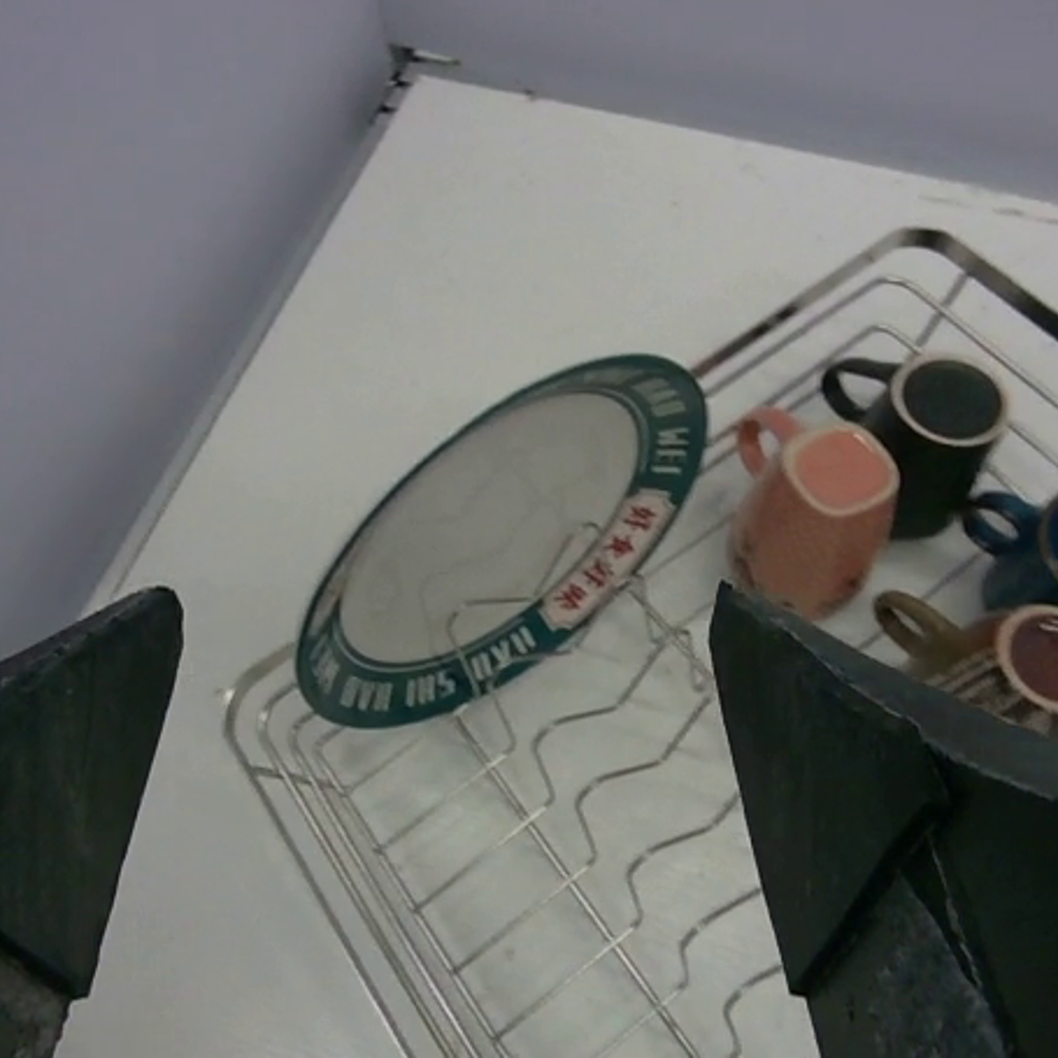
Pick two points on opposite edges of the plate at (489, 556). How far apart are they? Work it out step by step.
Actual size: about 19.4 cm
Edge pixels: (328, 717), (680, 365)
Size in pixels = sqrt((680 - 328)^2 + (717 - 365)^2) = 498 px
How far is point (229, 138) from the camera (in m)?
0.545
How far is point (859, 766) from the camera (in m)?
0.094
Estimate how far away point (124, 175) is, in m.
0.470
